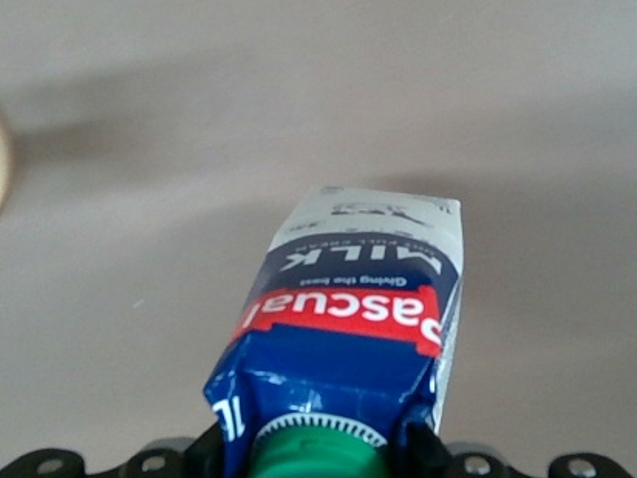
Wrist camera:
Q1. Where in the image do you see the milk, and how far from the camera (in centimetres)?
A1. x=351, y=297, 14.2 cm

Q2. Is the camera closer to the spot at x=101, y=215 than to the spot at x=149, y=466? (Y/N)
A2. N.

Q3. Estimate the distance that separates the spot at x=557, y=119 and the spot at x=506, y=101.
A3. Best guess: 3.6 cm.

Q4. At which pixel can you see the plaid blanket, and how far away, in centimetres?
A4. The camera can't see the plaid blanket from here.

